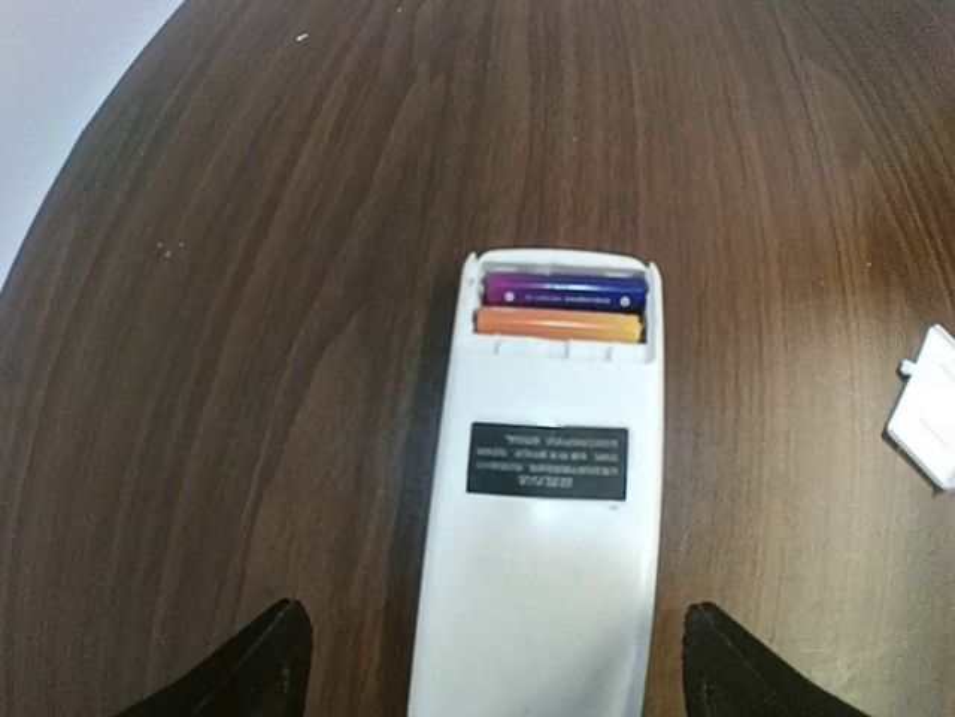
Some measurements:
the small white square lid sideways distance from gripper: 13.4 cm to the right
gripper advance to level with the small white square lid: 3.9 cm
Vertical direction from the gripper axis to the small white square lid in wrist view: Up
